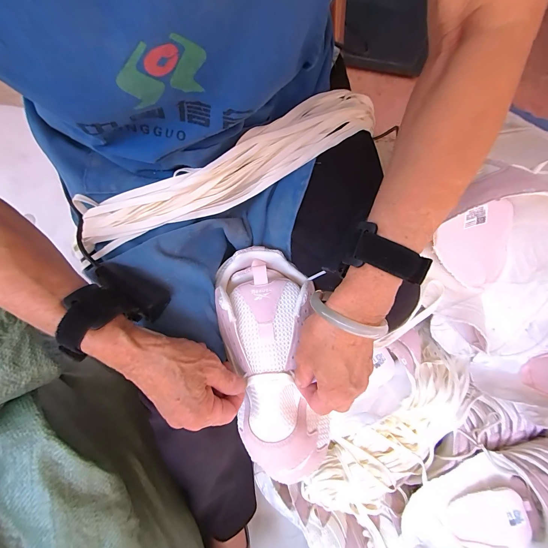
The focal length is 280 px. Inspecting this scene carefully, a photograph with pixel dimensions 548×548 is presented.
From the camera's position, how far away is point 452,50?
0.179m

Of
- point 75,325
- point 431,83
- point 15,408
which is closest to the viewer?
point 431,83

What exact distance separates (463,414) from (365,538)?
0.870 feet

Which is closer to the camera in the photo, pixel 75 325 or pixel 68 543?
pixel 75 325

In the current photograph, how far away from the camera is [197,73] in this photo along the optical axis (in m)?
0.220

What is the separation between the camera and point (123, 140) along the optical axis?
0.884ft

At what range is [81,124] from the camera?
0.755ft

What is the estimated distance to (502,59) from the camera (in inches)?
6.54

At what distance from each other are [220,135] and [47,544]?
0.445m

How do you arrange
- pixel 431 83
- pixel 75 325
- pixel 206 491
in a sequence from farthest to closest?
pixel 206 491
pixel 75 325
pixel 431 83

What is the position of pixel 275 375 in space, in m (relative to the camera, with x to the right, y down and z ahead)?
(0.001, 0.105, 0.293)

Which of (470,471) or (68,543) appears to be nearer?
(68,543)

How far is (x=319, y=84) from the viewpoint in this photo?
0.322 meters

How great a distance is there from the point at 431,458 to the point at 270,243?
0.475 m

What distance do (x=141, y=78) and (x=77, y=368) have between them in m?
0.502

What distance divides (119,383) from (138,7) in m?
0.582

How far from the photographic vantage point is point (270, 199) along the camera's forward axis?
13.46 inches

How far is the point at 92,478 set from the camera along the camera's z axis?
315 millimetres

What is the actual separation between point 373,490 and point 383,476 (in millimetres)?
29

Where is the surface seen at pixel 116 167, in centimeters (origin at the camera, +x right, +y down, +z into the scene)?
(-17.4, -11.7, 31.1)

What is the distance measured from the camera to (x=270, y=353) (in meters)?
0.294

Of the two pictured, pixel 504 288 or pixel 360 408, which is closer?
pixel 504 288

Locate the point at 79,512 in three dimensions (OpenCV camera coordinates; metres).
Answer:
(-0.205, 0.251, 0.298)
